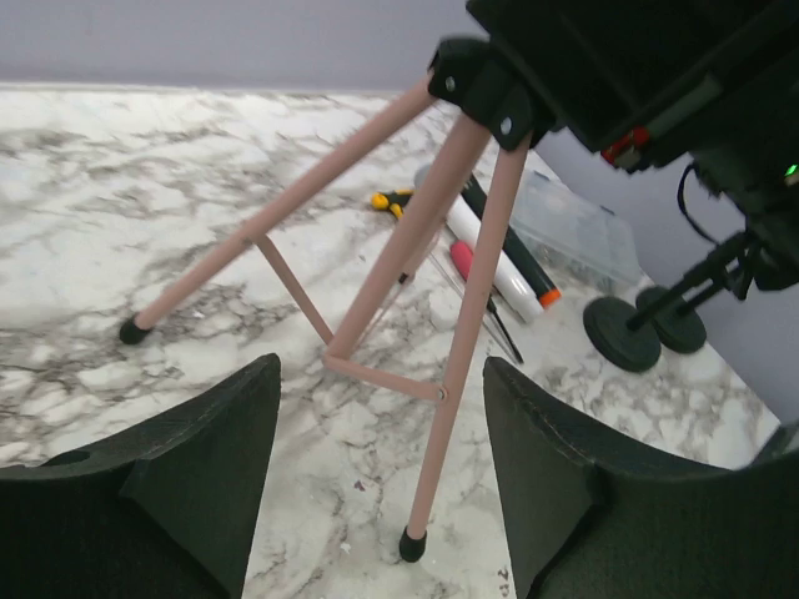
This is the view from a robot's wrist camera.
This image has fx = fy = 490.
1. How far does the white cylindrical microphone at <512, 286> sit to either side of the jaws? Answer in inches.
right 5.3 inches
2. how much distance between gripper fingers and the red screwdriver
Answer in inches.
17.5 inches
3. how much further does the gripper need to advance to be level with the white cylindrical microphone at <512, 286>
Answer in inches.
11.9 inches
